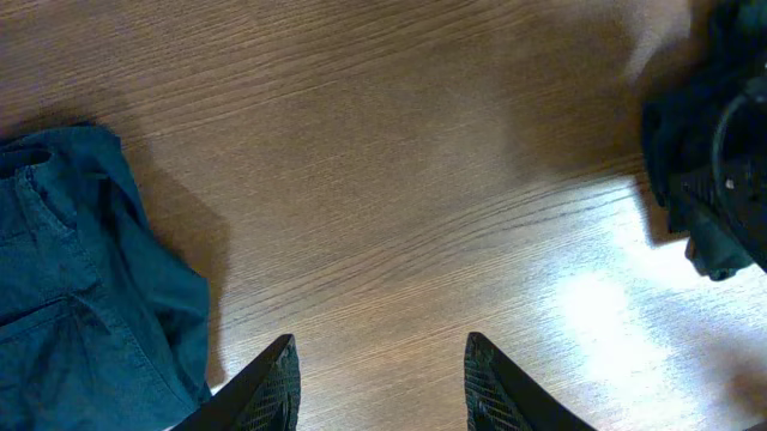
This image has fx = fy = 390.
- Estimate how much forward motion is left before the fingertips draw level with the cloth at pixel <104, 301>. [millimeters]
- 140 mm
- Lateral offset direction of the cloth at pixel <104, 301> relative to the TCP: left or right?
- left
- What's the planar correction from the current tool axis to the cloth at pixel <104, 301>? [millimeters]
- left: 191 mm / down: 96 mm
